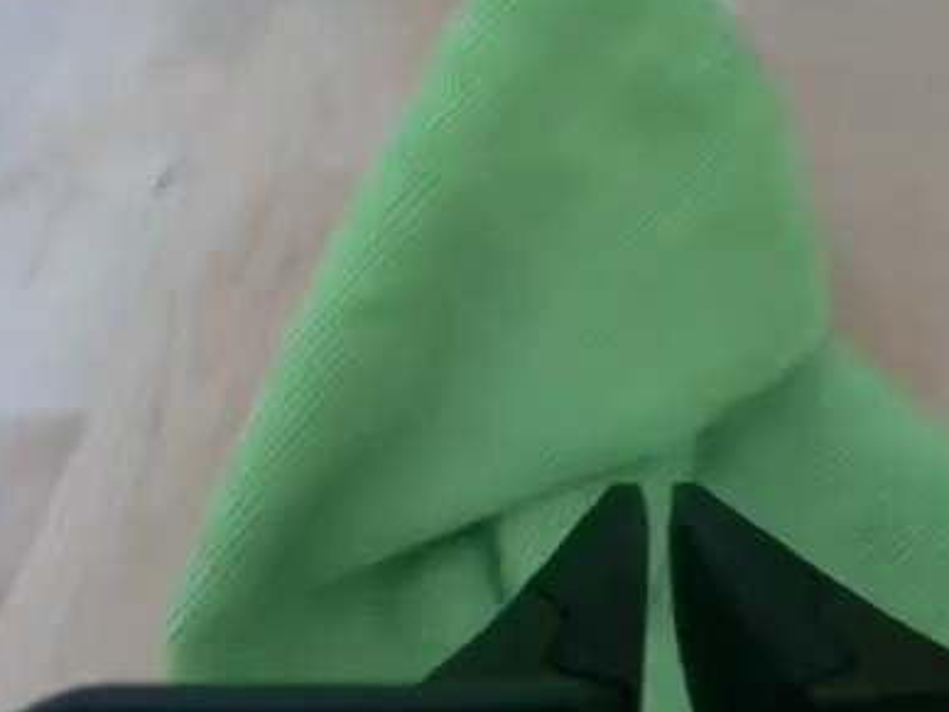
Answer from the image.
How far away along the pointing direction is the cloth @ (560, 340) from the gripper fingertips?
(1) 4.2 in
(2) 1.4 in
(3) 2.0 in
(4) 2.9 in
(3)
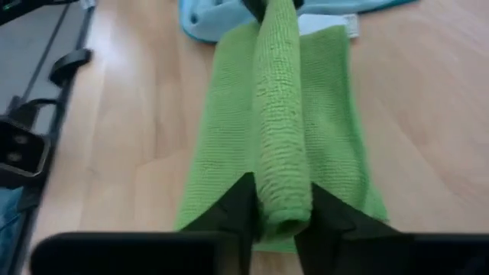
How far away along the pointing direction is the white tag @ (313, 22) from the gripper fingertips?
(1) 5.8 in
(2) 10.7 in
(1)
